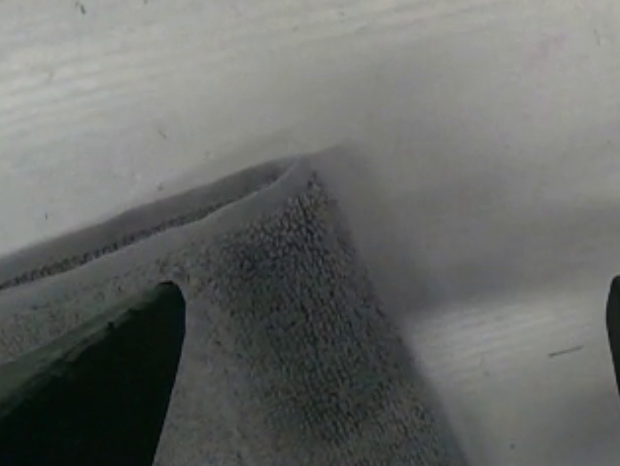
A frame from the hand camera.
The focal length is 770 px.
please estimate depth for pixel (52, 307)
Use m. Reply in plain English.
Roughly 0.212 m.
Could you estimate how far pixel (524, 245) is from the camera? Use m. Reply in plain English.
0.205 m or so.
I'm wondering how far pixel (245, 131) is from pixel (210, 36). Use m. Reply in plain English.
It comes to 0.026 m.
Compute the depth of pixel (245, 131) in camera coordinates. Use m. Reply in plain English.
I'd estimate 0.206 m.
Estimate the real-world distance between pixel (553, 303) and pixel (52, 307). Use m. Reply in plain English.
Estimated: 0.132 m.
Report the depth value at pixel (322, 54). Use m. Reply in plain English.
Estimated at 0.199 m.
